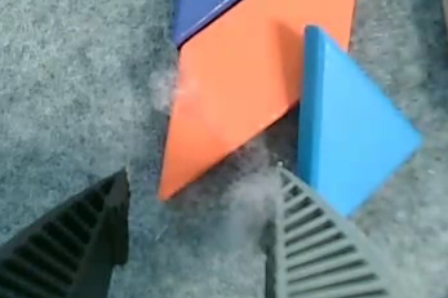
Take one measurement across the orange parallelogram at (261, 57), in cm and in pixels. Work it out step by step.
Actual size ~ 2.4 cm
Edge pixels: (227, 12), (296, 102)
Size in pixels = sqrt((296 - 227)**2 + (102 - 12)**2) = 113 px
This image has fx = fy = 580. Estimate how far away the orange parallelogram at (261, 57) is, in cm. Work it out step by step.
Depth = focal length * actual size / size in pixels = 580 * 2.4 / 113 = 12.3 cm
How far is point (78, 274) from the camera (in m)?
0.097
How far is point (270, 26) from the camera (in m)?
0.125
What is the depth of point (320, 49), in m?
0.113
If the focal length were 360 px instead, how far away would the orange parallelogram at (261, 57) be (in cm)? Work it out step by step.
Depth = focal length * actual size / size in pixels = 360 * 2.4 / 113 = 7.6 cm
